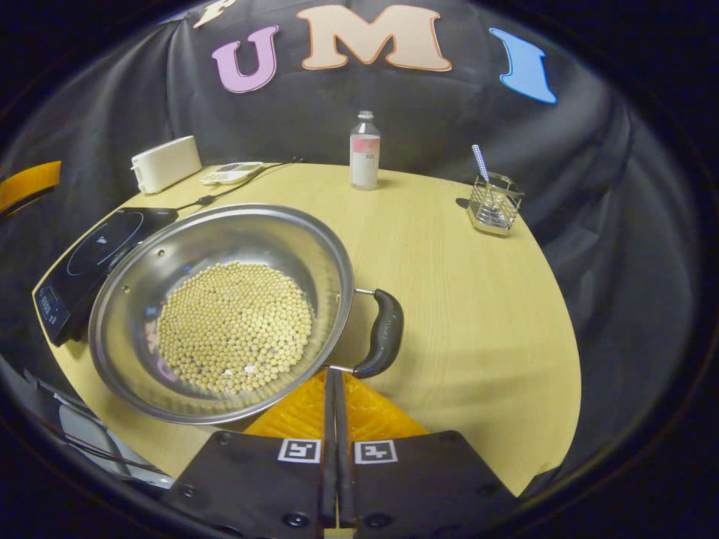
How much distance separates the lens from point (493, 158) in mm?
491

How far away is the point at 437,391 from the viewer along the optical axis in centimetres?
18.5

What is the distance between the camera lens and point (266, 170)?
1.957 feet

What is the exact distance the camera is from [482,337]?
23.1cm

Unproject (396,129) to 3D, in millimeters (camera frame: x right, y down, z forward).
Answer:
(103, -405, 515)

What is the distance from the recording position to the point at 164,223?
0.301 meters

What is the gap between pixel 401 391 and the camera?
0.611ft

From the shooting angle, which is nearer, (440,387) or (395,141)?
(440,387)

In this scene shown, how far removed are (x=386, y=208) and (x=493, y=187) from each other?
0.201m

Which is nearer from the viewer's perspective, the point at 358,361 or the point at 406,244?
the point at 358,361

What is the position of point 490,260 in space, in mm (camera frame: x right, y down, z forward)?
(200, -16, 329)

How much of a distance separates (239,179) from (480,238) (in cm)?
56.4

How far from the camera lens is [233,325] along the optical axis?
8.47 inches

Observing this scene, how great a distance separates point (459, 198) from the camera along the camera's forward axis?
488mm

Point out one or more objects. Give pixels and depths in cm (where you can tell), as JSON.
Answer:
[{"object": "handle", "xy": [382, 333]}, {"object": "pot", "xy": [217, 314], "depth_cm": 22.2}, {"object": "table", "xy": [457, 299], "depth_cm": 27.2}, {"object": "cooktop", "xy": [98, 248]}]

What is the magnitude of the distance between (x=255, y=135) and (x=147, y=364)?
29.60 inches

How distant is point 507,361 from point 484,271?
0.151 metres

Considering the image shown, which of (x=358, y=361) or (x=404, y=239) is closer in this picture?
(x=358, y=361)
